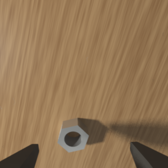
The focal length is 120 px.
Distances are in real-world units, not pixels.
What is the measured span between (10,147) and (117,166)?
0.147m

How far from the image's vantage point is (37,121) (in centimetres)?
15.0

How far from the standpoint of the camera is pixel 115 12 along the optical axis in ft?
0.416

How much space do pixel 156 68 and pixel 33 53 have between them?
0.140 meters

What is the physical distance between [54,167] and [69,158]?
25 mm

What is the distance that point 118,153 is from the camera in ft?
0.550

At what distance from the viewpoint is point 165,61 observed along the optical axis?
142 millimetres

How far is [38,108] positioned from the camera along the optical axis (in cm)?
14.6

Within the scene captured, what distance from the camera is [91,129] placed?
15.7 cm

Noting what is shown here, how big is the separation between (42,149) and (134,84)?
144 mm

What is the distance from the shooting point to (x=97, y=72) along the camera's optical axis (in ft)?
0.460

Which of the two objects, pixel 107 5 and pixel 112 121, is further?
pixel 112 121

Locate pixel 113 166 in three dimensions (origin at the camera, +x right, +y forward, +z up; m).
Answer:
(0.041, 0.172, -0.115)

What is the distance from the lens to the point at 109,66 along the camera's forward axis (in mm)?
139

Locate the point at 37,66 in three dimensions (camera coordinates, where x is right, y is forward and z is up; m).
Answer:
(-0.052, 0.135, 0.019)
